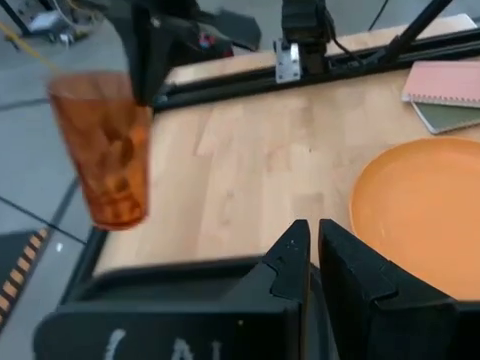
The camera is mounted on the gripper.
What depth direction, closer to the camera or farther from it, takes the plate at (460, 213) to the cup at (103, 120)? closer
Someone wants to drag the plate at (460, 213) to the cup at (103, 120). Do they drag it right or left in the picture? left
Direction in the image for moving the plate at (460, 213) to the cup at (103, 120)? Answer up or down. up
